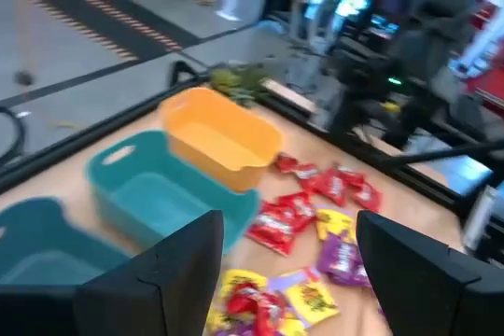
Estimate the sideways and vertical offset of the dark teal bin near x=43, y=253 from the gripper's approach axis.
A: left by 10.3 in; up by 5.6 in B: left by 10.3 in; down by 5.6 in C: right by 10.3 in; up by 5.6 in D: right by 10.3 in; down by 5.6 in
B
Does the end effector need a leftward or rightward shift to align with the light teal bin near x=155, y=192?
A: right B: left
B
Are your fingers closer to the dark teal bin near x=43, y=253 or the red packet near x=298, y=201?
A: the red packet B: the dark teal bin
B
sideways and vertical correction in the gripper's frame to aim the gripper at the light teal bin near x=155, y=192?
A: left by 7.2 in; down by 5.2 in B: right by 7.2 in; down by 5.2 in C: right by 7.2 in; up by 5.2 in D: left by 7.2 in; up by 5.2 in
A
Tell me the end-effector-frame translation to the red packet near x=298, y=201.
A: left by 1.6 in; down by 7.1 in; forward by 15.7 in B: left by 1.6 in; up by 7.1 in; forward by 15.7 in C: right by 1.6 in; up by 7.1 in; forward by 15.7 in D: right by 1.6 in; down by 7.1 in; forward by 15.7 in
D
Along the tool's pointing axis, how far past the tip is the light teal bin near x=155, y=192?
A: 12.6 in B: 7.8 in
A
